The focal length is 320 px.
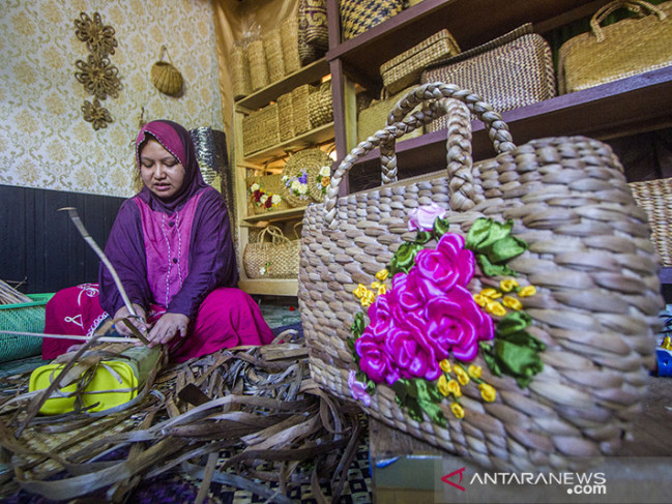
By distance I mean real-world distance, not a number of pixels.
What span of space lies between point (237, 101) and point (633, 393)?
290 cm

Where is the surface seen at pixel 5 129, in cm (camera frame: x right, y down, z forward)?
(-179, -66, 162)

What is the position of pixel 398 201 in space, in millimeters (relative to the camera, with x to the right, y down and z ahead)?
(76, -63, 396)

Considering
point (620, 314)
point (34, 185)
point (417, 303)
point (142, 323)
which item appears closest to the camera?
point (620, 314)

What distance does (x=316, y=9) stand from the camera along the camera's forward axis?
1.89m

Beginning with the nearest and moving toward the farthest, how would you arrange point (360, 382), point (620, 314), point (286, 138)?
point (620, 314)
point (360, 382)
point (286, 138)

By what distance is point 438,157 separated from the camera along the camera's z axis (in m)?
1.39

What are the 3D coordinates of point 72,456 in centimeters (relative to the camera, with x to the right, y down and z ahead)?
(-39, 31, 45)

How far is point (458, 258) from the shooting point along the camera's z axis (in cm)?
33

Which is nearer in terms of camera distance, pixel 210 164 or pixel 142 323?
pixel 142 323

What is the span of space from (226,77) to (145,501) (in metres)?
3.14

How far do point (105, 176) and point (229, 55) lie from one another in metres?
1.52

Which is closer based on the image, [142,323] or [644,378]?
[644,378]

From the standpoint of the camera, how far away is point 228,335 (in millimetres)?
1042

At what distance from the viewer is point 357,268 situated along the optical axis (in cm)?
43

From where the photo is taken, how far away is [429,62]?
4.08 ft

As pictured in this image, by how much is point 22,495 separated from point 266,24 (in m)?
3.33

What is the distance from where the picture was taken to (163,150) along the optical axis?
3.79ft

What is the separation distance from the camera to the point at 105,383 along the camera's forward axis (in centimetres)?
62

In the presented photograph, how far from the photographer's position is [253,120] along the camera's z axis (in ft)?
8.19

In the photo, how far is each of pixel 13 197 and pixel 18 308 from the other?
82 centimetres

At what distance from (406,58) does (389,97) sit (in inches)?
6.9

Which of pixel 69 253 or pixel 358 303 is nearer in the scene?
pixel 358 303
